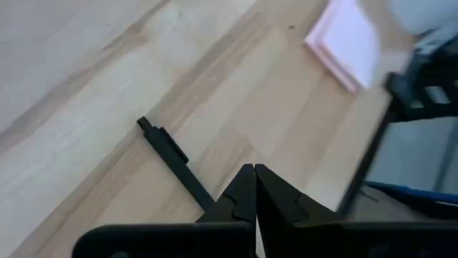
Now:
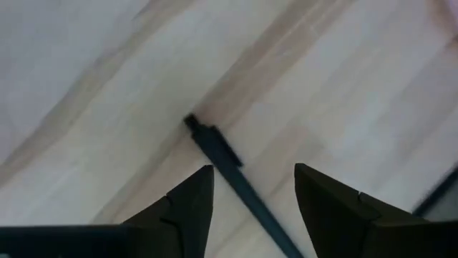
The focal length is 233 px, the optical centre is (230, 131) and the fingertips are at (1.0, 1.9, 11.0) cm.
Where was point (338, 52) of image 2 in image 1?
[250, 78]
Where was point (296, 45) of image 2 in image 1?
[219, 73]
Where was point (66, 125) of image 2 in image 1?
[37, 123]
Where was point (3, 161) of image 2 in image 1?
out of view
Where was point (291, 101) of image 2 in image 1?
[221, 112]
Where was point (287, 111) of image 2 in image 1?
[219, 119]
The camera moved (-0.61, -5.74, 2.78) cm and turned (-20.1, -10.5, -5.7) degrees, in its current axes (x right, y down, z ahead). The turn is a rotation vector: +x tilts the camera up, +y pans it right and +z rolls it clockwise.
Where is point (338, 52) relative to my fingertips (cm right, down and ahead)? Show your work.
In image 1: (250, 78)
Lens distortion: small
Corrected for the turn = (250, 78) rotated by (20.1, 10.5, 5.7) degrees = (313, -19)
Parallax in y = -19 - 52 = -71 px
Pixels from centre = -19 - 131 = -150 px
Depth = (focal length * move down - pixels from centre * move ahead) / parallax = (233 * (-5.74) - (-150) * 2.78) / (-71) = (-1337.42 - (-417)) / (-71) = -920.42 / (-71) = 13.0 cm
Right of the camera = (x - centre x) * depth / focal length = (338 - 230) * 13.0 / 233 = 6.0 cm
Down from the camera = (y - centre y) * depth / focal length = (52 - 131) * 13.0 / 233 = -4.4 cm
From the fingertips = (right, down, depth) - fingertips = (6.0, -4.4, 13.0) - (1.0, 1.9, 11.0) = (5.0, -6.3, 2.0) cm
Would the fingertips close on that exact spot? no
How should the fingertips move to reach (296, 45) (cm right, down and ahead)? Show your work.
In image 1: (219, 73)
Lens distortion: small
Corrected for the turn = (219, 73) rotated by (20.1, 10.5, 5.7) degrees = (276, -27)
Parallax in y = -27 - 45 = -72 px
Pixels from centre = -27 - 131 = -158 px
Depth = (focal length * move down - pixels from centre * move ahead) / parallax = (233 * (-5.74) - (-158) * 2.78) / (-72) = (-1337.42 - (-439.24)) / (-72) = -898.18 / (-72) = 12.5 cm
Right of the camera = (x - centre x) * depth / focal length = (296 - 230) * 12.5 / 233 = 3.5 cm
Down from the camera = (y - centre y) * depth / focal length = (45 - 131) * 12.5 / 233 = -4.6 cm
From the fingertips = (right, down, depth) - fingertips = (3.5, -4.6, 12.5) - (1.0, 1.9, 11.0) = (2.5, -6.5, 1.5) cm
Would the fingertips close on that exact spot? no
